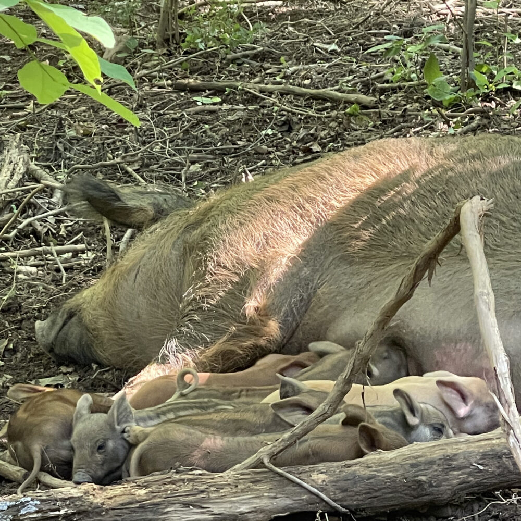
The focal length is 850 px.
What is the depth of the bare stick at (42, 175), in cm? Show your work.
Endpoints: (28, 165), (60, 188)
Physical span ≈ 26.6 cm
Span in the image = √((60 - 28)² + (188 - 165)²) = 39 px
Distance from the camera = focal length × physical span / span in the image = 850 × 26.6 / 39 = 579.7 cm
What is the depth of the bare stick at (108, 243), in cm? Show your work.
Endpoints: (105, 218), (108, 266)
Physical span ≈ 27.4 cm
Span in the image = √((108 - 105)² + (266 - 218)²) = 48 px
Distance from the camera = focal length × physical span / span in the image = 850 × 27.4 / 48 = 485.2 cm
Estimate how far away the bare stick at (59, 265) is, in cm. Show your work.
Endpoints: (52, 242), (64, 284)
Physical span ≈ 25.7 cm
Span in the image = √((64 - 52)² + (284 - 242)²) = 44 px
Distance from the camera = focal length × physical span / span in the image = 850 × 25.7 / 44 = 496.5 cm
